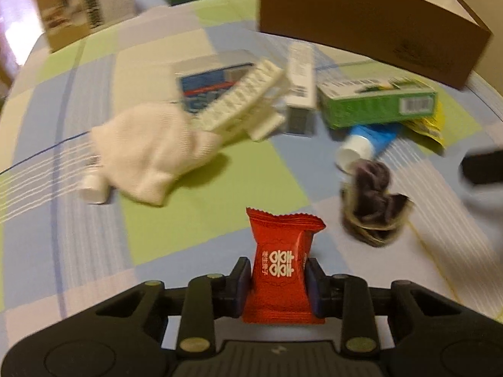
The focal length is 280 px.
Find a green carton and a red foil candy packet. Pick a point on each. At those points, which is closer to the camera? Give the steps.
Green carton: at (362, 101), depth: about 24.3 cm
Red foil candy packet: at (277, 298), depth: about 13.6 cm
Compare the depths: 13.6 < 24.3
Answer: red foil candy packet
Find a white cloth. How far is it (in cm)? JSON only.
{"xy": [150, 144], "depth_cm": 19.8}
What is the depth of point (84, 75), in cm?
31.4
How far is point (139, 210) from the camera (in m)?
0.21
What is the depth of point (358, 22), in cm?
33.4
